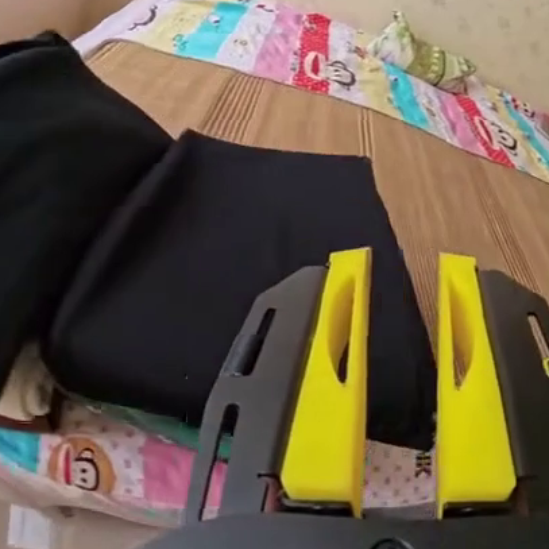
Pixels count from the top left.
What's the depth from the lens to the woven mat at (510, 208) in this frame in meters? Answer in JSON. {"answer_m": 0.950}
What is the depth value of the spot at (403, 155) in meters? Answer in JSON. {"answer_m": 0.970}
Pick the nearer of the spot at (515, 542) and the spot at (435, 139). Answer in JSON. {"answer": "spot at (515, 542)"}
